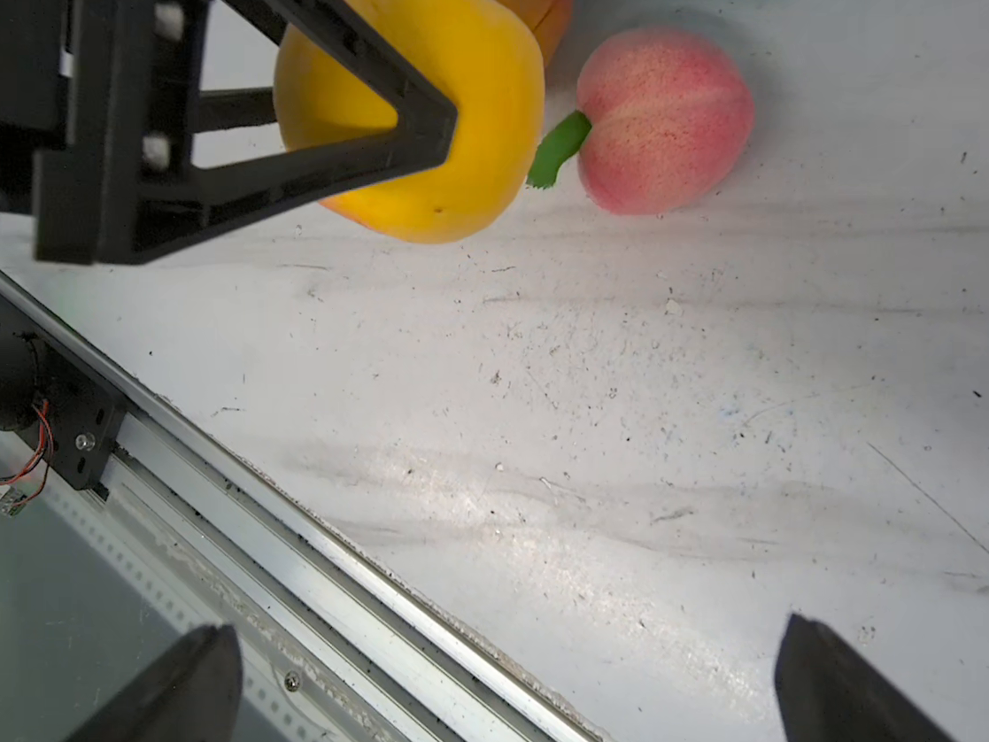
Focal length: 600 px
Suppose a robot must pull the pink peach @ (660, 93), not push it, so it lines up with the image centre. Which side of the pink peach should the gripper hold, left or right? Left.
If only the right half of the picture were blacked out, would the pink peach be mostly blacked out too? Yes.
